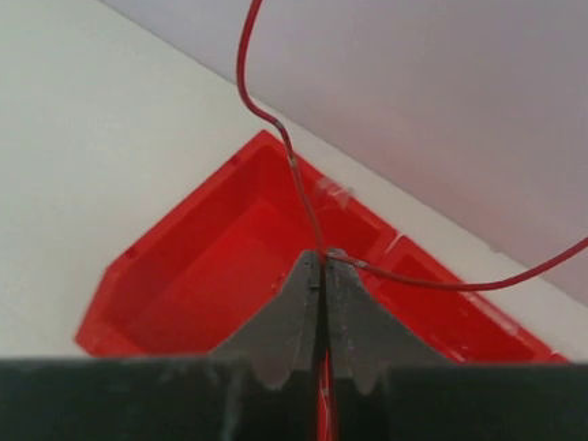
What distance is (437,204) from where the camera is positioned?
1.442 ft

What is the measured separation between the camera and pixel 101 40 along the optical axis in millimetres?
483

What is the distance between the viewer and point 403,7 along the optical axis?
0.319 m

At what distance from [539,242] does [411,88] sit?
0.159m

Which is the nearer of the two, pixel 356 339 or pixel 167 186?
pixel 356 339

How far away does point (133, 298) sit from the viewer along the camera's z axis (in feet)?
1.154

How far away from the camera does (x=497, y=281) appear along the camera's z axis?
42.3cm

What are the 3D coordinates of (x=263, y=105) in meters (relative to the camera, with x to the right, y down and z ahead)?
(-0.027, -0.103, 0.476)

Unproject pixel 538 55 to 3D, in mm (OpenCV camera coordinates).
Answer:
(138, -94, 289)

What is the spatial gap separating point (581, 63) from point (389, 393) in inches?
11.93

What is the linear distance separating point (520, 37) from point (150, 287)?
0.277 meters

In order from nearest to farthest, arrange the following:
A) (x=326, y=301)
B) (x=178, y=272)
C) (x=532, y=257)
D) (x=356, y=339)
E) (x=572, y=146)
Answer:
(x=356, y=339) < (x=326, y=301) < (x=572, y=146) < (x=178, y=272) < (x=532, y=257)

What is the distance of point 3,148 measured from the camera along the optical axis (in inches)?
16.80

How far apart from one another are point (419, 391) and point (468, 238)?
0.431 metres

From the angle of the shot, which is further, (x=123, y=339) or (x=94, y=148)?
(x=94, y=148)

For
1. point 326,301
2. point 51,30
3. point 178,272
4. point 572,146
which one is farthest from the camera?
point 51,30

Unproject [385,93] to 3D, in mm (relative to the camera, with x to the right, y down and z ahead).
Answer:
(67, -92, 381)

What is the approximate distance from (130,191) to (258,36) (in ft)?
0.517

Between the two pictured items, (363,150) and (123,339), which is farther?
(363,150)

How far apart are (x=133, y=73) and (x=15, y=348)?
0.243 metres

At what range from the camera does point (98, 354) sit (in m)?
0.334

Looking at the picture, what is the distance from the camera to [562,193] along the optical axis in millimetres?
352

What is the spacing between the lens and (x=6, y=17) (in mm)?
483
